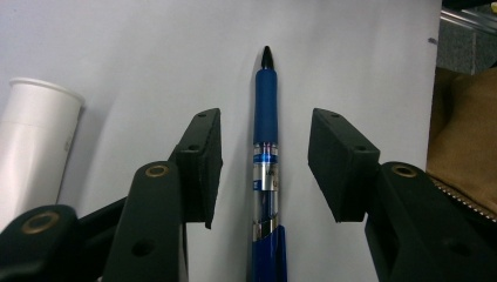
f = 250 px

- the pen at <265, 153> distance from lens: 11.7 cm
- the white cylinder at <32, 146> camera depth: 9.7 cm
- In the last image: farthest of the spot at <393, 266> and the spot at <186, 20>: the spot at <186, 20>
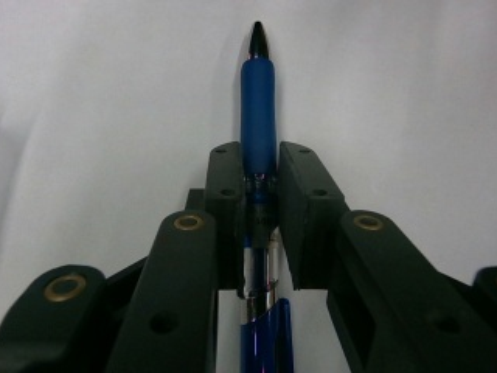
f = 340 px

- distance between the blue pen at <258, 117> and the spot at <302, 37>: 4.6 cm
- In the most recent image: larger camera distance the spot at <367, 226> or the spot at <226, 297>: the spot at <226, 297>
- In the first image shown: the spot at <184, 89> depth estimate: 13.2 cm
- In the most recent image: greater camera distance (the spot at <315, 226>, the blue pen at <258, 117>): the blue pen at <258, 117>
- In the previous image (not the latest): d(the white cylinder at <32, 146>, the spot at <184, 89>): 6.8 cm
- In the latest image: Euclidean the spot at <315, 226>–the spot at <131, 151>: 6.9 cm
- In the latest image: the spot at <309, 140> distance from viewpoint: 11.5 cm
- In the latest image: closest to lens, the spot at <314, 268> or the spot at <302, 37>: the spot at <314, 268>
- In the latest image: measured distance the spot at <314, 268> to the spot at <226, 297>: 3.3 cm
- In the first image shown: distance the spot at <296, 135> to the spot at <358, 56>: 6.2 cm
